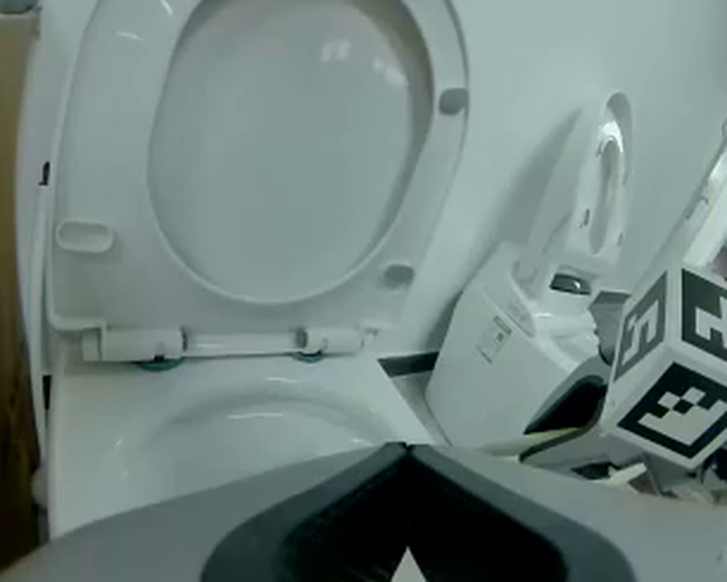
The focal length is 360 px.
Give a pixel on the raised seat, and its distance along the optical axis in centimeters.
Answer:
(267, 117), 26.8 centimeters

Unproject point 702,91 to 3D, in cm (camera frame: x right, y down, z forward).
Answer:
(154.0, -92.6, 109.4)

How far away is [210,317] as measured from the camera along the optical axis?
327 millimetres

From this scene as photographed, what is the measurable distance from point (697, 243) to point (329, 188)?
4047 mm

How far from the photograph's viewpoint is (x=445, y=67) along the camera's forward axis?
0.999ft

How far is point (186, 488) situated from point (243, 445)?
8.0 centimetres

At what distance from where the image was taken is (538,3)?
0.534 m

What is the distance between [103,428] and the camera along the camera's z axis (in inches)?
9.85

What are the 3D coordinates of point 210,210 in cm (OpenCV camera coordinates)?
(-12.6, -6.5, 28.2)

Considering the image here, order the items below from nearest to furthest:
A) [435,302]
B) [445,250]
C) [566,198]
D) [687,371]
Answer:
1. [687,371]
2. [566,198]
3. [445,250]
4. [435,302]

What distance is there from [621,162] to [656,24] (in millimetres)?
498

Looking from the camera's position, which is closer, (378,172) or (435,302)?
(378,172)

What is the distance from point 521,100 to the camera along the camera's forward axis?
671 millimetres

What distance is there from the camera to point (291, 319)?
37.8 centimetres

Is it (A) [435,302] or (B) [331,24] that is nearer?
(B) [331,24]

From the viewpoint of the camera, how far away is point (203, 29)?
208mm

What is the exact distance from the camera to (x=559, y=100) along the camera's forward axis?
0.719 meters

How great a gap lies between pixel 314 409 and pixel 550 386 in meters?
0.536
